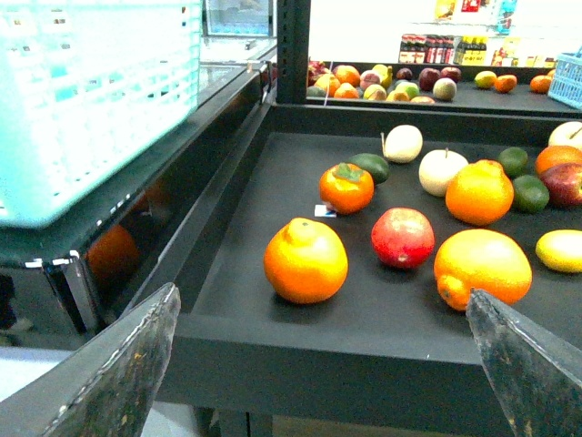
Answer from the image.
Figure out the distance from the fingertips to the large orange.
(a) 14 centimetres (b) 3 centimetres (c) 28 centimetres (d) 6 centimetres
c
